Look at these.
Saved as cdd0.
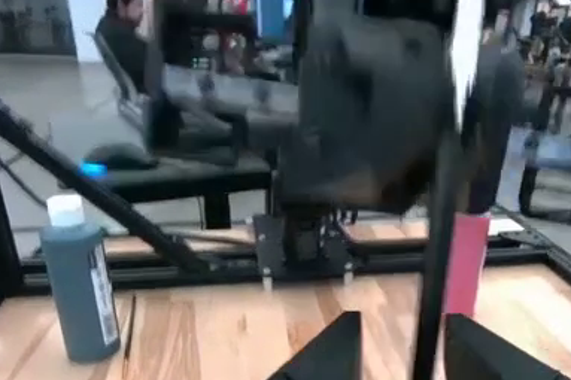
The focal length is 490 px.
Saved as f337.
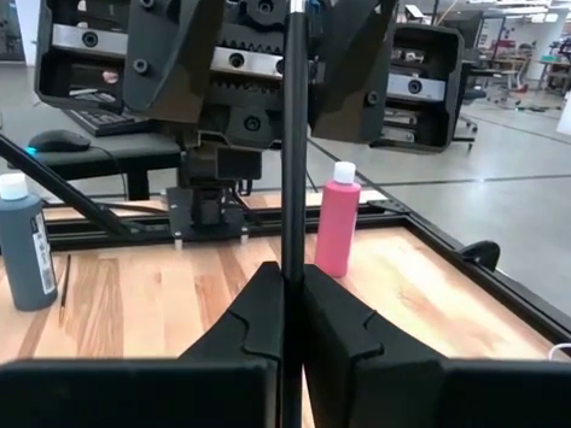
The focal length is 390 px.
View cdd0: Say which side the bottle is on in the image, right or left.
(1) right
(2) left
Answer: 2
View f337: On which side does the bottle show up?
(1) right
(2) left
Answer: 2
